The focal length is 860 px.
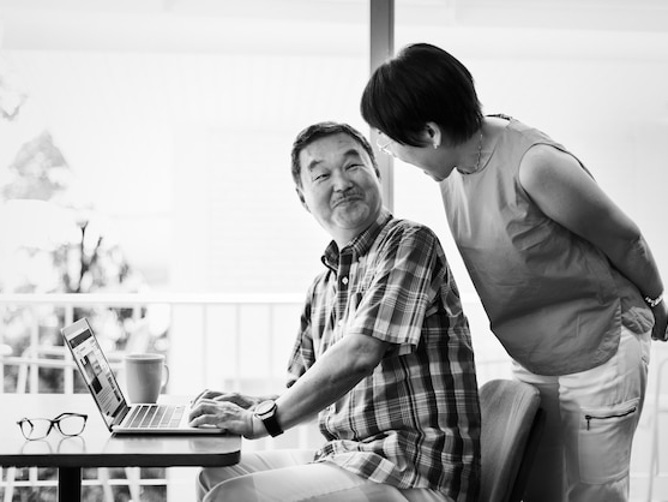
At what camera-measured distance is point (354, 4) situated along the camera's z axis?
500 cm

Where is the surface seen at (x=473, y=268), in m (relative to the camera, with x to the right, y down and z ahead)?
(0.30, 0.04, 1.83)

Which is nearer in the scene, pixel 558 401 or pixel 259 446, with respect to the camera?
pixel 558 401

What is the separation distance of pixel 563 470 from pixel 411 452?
1.22ft

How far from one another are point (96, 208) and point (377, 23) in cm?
557

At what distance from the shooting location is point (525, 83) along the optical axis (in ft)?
19.4

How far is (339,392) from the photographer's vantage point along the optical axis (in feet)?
5.24

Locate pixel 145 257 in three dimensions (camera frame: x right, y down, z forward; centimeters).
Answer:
(-177, 6, 809)

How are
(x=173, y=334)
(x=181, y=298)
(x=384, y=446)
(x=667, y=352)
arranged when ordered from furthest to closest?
(x=173, y=334), (x=667, y=352), (x=181, y=298), (x=384, y=446)

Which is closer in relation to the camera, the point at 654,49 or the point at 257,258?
the point at 654,49

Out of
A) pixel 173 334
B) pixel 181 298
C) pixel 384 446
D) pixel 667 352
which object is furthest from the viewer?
pixel 173 334

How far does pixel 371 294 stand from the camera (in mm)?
1659

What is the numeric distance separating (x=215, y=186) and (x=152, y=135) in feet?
3.00

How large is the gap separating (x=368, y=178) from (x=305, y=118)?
17.9 feet

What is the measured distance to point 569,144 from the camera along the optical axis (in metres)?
5.76

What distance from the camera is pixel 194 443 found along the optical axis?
1.49 metres

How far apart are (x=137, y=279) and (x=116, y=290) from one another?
224 millimetres

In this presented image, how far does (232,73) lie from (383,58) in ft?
14.1

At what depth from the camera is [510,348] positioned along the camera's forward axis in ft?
6.03

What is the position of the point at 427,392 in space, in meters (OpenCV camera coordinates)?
(0.18, 0.27, 1.67)

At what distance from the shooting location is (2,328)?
474 cm

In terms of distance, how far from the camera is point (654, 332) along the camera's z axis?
1907 mm

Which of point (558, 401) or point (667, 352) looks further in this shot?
point (667, 352)
